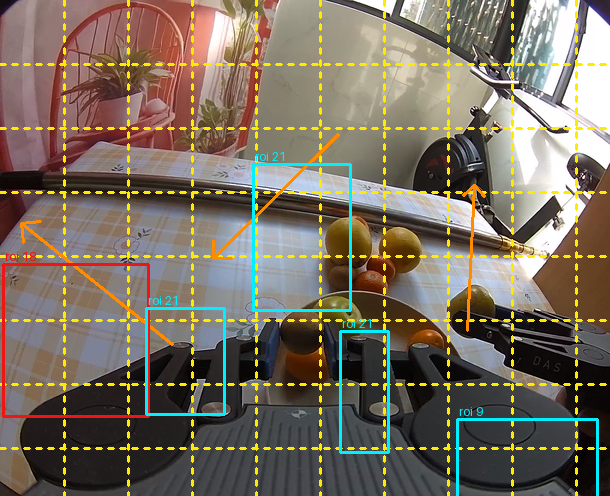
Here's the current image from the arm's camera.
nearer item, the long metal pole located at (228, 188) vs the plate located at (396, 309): the plate
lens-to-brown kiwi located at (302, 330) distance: 143 millimeters
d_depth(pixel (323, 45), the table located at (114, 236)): 790 millimeters
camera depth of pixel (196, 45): 629 millimeters
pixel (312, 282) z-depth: 314 millimeters
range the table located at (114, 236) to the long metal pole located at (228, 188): 164 millimeters
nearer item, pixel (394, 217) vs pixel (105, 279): pixel (105, 279)
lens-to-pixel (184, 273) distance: 277 millimeters
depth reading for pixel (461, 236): 461 millimeters
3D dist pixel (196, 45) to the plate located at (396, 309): 867 millimeters
